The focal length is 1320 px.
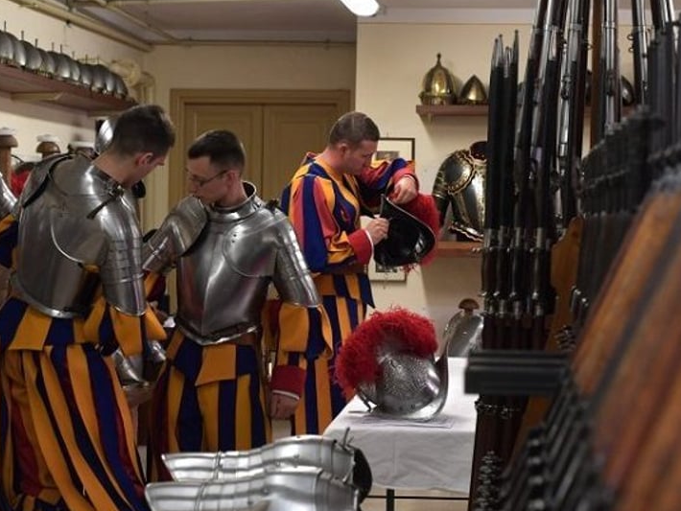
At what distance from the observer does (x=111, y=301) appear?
3437 mm

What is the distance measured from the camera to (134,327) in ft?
11.3

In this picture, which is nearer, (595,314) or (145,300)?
(595,314)

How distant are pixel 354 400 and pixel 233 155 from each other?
796 millimetres

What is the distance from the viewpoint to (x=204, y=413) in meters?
3.86

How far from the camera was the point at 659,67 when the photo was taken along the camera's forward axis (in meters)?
1.15

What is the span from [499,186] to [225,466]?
2.22ft

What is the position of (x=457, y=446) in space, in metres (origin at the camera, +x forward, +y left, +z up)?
(3.26, -0.29, -0.47)

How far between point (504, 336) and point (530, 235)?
0.18 m

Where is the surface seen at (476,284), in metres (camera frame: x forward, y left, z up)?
(7.80, -0.80, -0.17)

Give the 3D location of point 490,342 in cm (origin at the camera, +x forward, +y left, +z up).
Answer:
(228, -26, -15)

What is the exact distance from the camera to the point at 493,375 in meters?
1.17

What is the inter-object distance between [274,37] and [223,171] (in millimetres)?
5581

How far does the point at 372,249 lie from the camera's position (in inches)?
180

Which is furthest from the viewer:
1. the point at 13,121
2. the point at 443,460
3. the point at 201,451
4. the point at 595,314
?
the point at 13,121

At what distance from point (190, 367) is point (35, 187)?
718 mm

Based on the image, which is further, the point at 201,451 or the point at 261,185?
the point at 261,185

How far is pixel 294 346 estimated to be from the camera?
152 inches

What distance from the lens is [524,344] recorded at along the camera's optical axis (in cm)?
225

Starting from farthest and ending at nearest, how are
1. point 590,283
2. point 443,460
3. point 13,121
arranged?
point 13,121 → point 443,460 → point 590,283

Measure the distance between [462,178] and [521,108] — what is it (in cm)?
512

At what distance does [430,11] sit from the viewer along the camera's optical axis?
7.69m

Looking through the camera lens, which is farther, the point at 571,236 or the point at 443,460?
the point at 443,460
